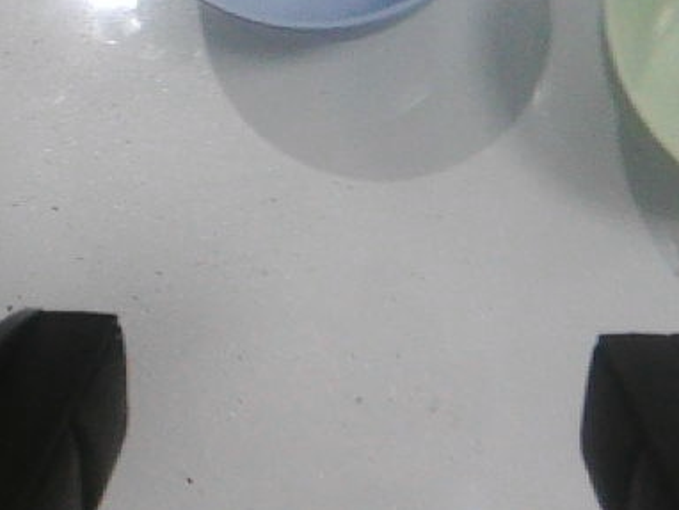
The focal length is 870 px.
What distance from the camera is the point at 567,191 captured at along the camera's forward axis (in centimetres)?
32.3

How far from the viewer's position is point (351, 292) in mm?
319

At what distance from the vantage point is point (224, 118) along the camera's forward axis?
0.330 metres

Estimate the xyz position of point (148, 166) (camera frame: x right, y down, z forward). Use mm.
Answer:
(-71, -33, 327)

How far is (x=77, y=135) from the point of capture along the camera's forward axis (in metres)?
0.330

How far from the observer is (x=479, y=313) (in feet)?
1.038

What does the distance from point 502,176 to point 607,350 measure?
22.6cm

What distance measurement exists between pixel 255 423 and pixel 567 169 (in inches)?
5.79

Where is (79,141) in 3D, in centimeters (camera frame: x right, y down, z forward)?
(-9.8, -4.3, 32.9)

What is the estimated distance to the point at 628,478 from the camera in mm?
95

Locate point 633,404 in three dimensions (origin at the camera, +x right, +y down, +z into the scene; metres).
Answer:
(0.031, 0.016, 0.094)

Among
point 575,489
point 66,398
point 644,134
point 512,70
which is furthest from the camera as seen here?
point 512,70

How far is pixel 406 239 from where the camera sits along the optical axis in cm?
32.1

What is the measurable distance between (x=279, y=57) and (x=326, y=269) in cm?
8.5

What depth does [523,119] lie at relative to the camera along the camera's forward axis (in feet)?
1.075

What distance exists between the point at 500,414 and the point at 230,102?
152mm

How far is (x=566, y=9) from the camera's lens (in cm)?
33.4

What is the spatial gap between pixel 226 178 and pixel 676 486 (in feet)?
0.852

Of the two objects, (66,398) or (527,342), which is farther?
(527,342)

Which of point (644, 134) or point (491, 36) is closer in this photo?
point (644, 134)

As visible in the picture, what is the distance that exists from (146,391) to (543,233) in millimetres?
153

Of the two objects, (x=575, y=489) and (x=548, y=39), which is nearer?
(x=575, y=489)

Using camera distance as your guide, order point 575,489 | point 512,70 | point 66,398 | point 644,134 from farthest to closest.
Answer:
point 512,70, point 575,489, point 644,134, point 66,398
